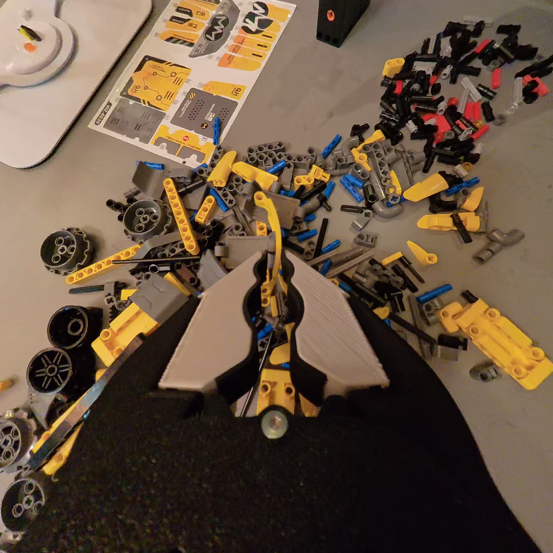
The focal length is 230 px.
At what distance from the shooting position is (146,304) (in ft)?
0.50

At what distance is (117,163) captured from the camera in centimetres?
20.9

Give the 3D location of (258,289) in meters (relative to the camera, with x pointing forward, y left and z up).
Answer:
(0.104, 0.008, -0.006)

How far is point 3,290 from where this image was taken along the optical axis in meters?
0.19

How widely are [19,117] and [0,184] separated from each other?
6.8cm

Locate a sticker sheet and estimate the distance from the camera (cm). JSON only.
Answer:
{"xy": [191, 81], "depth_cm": 21.9}

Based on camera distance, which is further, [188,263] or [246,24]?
[246,24]

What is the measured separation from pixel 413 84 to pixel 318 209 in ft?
0.43

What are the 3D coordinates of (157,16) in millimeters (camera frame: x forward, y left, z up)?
(238, 123, 267)

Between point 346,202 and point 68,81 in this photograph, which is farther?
point 68,81

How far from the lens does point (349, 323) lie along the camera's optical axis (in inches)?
3.29

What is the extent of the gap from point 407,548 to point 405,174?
0.20 meters

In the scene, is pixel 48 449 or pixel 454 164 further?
pixel 454 164

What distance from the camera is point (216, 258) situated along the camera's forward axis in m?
0.15

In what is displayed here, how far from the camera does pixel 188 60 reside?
22.4 centimetres

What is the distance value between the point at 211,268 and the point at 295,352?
9.0 centimetres

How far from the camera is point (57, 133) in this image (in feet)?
0.71

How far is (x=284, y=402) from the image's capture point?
0.15 metres
